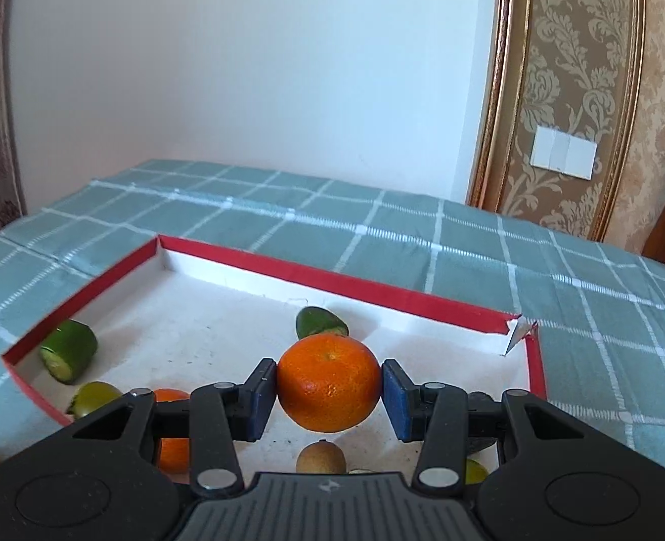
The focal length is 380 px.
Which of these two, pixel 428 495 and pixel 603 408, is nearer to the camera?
pixel 428 495

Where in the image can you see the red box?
(333,277)

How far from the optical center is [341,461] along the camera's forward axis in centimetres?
16.1

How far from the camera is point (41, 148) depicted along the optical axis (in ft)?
2.50

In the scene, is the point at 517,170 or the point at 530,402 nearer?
the point at 530,402

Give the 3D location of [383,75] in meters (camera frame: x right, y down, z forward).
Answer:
(0.106, -0.403, 0.703)

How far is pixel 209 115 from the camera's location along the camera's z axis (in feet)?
2.46

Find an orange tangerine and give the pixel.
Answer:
(328, 383)

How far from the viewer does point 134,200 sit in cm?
47.3

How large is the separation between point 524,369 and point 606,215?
0.77 m

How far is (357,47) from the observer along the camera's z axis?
2.217 feet

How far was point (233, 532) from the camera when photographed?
4.3 centimetres

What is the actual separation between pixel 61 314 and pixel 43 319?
1.7 cm

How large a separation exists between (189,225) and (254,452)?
0.30 m

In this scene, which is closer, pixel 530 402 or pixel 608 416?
pixel 530 402

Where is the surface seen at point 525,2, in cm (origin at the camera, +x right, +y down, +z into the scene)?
(37.4, -52.0, 52.4)

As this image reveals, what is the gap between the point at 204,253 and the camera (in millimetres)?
305

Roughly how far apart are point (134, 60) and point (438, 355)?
862 mm

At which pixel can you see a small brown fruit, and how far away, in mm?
[321,459], 159 mm

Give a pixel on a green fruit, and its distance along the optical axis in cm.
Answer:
(95,396), 16.2 cm

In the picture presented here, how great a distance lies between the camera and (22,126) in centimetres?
72.1
